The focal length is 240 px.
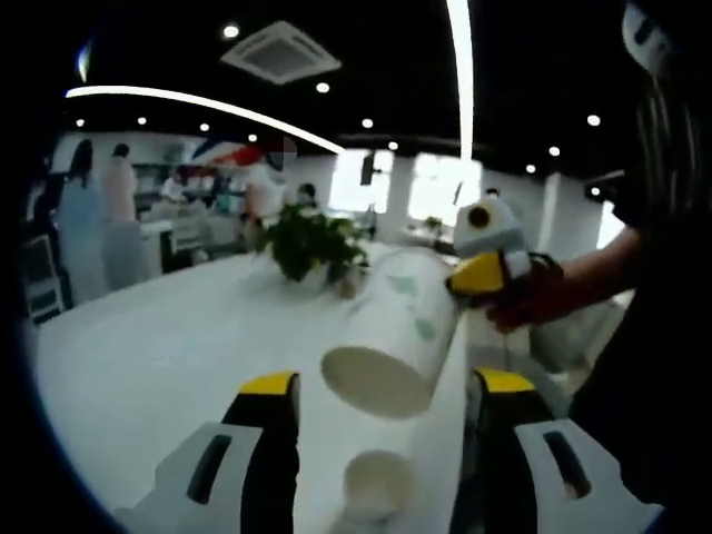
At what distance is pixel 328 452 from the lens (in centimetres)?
27.1

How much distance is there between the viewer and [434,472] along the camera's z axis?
0.250 metres

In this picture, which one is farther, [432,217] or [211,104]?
[432,217]

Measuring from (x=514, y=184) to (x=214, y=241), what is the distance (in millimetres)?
5742

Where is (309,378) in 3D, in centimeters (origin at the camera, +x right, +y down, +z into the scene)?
(-14.0, 20.8, 42.3)

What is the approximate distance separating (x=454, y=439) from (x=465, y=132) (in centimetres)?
417.2

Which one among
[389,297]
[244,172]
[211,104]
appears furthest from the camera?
[244,172]

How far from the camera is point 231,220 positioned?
8.423 ft

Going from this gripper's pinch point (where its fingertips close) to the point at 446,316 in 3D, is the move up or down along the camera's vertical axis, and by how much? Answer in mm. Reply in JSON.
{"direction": "up", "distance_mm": 30}

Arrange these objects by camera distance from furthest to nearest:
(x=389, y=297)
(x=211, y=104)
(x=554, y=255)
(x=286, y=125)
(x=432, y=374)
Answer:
(x=554, y=255), (x=286, y=125), (x=211, y=104), (x=389, y=297), (x=432, y=374)

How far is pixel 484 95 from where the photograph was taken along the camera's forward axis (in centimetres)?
247.1

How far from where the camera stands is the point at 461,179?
4909 mm

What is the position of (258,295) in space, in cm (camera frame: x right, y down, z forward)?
(-42.2, 7.5, 74.4)

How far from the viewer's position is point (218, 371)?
37.0cm

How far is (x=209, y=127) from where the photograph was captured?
3.451 m

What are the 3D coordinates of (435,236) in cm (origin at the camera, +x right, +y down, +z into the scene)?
(78.8, -53.2, 330.7)

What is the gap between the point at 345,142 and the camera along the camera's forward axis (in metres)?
5.371

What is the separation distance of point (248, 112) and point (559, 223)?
639.1 centimetres

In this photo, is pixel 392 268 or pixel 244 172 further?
pixel 244 172

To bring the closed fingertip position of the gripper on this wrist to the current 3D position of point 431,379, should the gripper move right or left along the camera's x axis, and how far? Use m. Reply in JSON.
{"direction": "right", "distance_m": 0.022}

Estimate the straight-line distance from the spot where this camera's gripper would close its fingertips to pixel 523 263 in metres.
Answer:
0.136

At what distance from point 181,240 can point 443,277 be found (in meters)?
2.933

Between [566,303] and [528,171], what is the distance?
5.709 m

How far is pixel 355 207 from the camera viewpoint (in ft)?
18.829

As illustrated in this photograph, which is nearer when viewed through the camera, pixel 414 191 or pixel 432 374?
pixel 432 374

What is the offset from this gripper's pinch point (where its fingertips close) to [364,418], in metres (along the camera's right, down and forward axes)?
(-0.025, 0.196, 0.224)

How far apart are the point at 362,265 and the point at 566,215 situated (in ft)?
17.117
